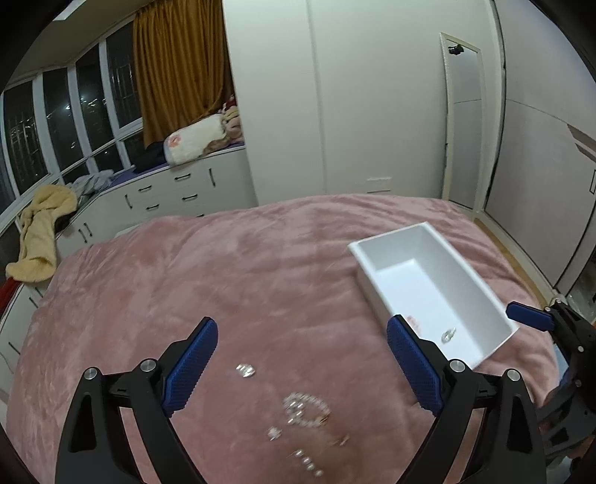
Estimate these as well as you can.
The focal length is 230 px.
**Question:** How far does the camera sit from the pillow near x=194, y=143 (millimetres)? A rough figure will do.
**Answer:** 1241 millimetres.

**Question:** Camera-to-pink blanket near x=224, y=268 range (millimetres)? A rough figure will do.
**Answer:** 526 millimetres.

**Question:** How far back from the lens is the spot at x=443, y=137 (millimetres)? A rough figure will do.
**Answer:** 1110 millimetres.

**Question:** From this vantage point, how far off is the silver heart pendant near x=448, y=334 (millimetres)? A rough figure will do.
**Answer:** 340 millimetres.

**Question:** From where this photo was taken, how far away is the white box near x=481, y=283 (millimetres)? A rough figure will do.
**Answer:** 293 millimetres.

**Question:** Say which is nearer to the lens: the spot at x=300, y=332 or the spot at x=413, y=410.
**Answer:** The spot at x=413, y=410.

